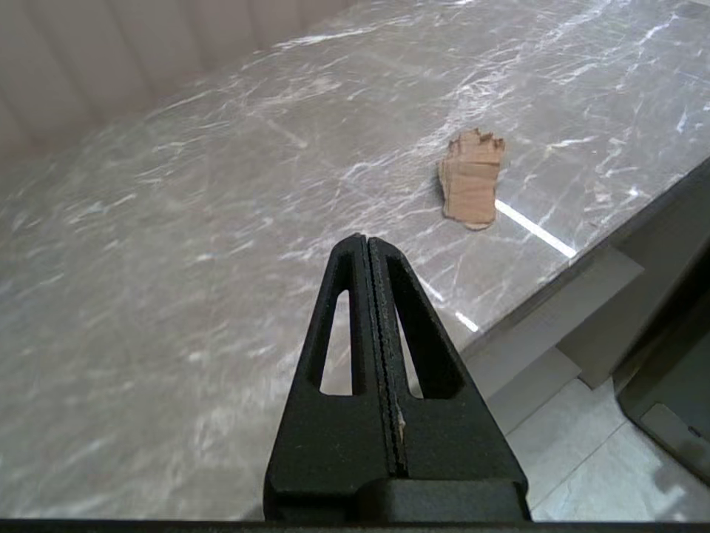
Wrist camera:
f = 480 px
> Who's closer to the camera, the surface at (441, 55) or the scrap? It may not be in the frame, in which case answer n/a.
The scrap
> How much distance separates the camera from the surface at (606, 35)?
57.9cm
